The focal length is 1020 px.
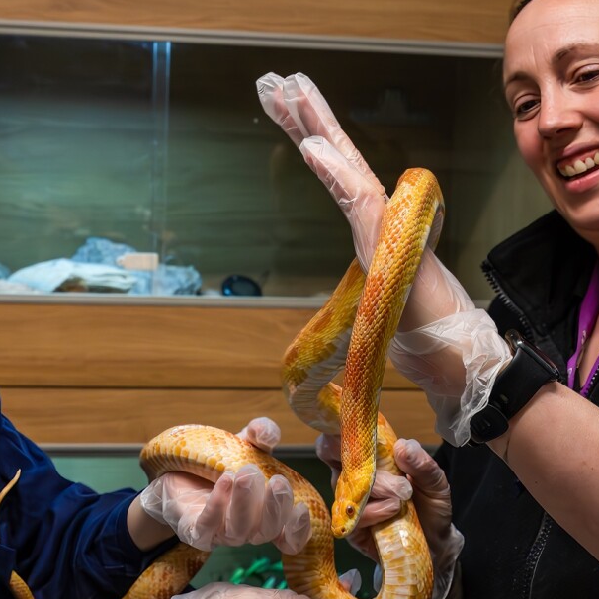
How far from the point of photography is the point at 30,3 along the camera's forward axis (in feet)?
7.94

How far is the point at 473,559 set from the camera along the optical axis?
1378 millimetres

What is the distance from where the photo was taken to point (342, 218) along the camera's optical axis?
2.89 meters

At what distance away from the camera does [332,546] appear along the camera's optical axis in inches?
47.9

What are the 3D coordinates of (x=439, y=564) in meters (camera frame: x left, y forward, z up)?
(-0.19, 1.35, -0.35)

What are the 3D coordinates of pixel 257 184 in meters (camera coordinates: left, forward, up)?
(0.12, 2.85, 0.32)

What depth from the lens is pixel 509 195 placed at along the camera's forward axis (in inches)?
113

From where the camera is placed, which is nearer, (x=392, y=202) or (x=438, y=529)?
(x=392, y=202)

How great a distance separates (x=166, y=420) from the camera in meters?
2.47

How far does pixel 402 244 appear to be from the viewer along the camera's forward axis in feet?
3.28

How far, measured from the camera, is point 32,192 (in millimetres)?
2742

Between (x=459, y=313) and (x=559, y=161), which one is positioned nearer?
(x=459, y=313)

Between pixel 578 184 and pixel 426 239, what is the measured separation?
37cm

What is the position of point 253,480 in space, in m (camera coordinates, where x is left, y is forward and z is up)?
(0.05, 1.03, -0.18)

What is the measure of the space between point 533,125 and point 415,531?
55cm

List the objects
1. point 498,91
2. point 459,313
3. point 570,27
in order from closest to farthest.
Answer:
point 459,313
point 570,27
point 498,91

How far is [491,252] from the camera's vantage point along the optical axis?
4.97ft

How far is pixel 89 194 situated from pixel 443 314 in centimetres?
192

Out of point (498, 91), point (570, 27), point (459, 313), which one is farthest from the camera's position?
point (498, 91)

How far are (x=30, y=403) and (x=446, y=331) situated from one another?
5.38 feet

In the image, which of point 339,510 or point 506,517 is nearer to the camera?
point 339,510

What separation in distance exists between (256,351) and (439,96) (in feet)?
2.91

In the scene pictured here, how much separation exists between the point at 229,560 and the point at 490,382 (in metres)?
1.92
